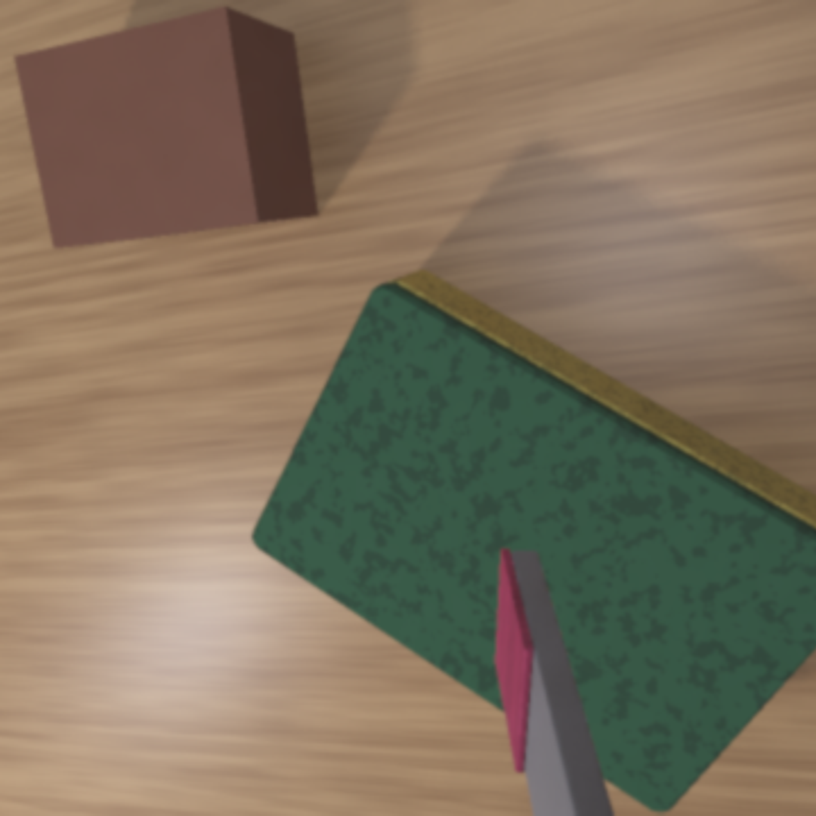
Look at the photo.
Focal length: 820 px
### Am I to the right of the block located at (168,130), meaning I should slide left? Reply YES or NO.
YES

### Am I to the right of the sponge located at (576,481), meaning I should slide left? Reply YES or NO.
NO

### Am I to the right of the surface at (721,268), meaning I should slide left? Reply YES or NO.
NO

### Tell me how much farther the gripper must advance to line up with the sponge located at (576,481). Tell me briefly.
About 6.2 cm, forward only.

